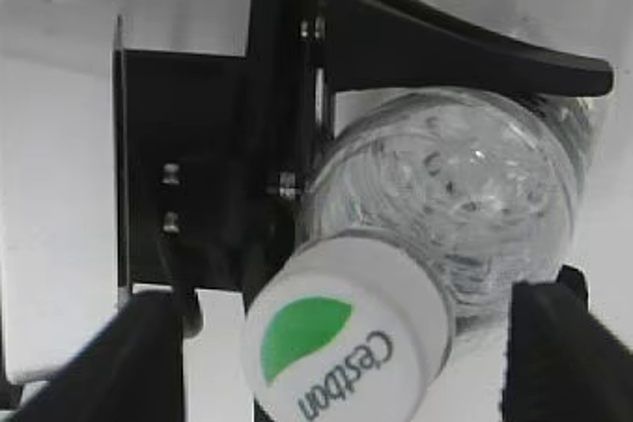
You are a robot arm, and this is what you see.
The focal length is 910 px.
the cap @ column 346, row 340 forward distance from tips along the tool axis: 16 millimeters.
